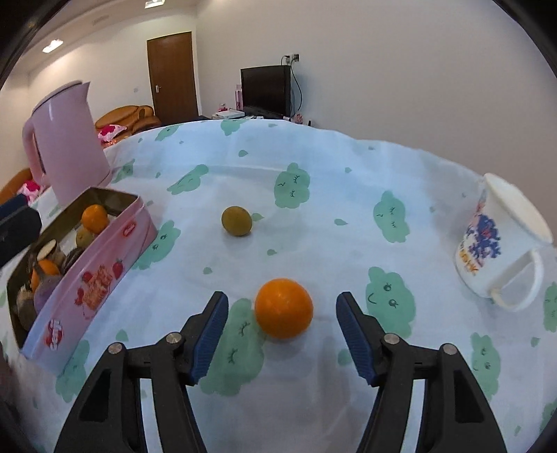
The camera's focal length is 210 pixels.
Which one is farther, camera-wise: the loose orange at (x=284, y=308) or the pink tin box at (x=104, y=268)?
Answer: the pink tin box
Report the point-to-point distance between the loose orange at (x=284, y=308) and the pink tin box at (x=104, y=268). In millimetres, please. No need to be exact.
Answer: 158 millimeters
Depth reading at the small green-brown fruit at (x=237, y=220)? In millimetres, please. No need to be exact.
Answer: 189 millimeters
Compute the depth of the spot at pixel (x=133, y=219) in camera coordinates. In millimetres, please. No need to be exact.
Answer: 162 millimeters
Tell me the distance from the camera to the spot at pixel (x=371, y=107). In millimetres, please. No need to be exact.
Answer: 994 millimeters
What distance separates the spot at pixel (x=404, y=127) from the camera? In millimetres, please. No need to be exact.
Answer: 897 millimeters
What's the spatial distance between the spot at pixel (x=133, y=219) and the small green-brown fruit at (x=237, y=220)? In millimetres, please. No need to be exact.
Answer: 100 millimeters
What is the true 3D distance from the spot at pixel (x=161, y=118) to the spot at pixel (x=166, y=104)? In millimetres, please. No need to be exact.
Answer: 292 millimeters
